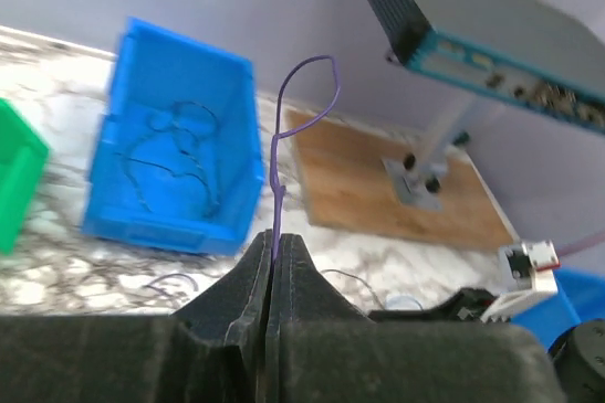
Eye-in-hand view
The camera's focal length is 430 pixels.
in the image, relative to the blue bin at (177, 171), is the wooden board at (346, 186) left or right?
Right
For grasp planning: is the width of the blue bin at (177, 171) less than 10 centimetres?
No
